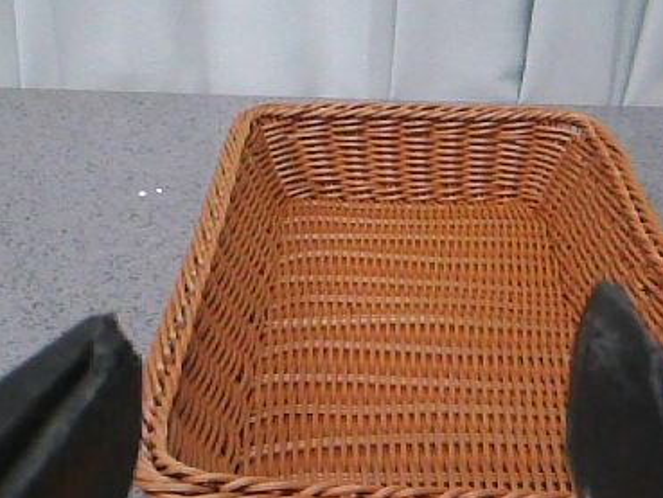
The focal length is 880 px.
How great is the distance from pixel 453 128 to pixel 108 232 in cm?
23.5

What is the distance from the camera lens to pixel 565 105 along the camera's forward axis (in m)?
0.741

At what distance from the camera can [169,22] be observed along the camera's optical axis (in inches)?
28.84

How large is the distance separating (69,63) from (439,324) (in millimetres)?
439

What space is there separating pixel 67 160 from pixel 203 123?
11.6cm

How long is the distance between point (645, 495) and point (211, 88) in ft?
2.320

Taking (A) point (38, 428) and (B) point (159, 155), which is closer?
(A) point (38, 428)

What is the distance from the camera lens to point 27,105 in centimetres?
74.2

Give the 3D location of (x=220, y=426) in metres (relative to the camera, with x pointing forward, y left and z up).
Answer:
(0.391, 0.048, -0.076)

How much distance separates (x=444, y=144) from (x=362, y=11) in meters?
0.178

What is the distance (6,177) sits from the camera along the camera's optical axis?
63.7 centimetres

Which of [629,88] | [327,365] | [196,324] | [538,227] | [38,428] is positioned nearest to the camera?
[38,428]

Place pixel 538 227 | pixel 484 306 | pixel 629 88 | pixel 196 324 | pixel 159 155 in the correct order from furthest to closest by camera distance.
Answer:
pixel 629 88
pixel 159 155
pixel 538 227
pixel 484 306
pixel 196 324

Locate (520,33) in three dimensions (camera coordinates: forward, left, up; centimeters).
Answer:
(70.0, -15.2, 17.4)

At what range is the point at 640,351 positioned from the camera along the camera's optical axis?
0.316 feet

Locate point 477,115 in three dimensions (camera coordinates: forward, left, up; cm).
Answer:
(58.1, -9.7, 8.8)

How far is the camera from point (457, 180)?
1.949 ft

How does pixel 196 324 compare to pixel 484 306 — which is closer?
pixel 196 324

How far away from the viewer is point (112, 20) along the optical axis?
73.3 cm

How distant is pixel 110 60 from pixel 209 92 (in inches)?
3.38

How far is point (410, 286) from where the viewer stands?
51.3cm

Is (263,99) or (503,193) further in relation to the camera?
(263,99)

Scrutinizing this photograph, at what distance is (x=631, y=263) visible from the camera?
45.8 centimetres
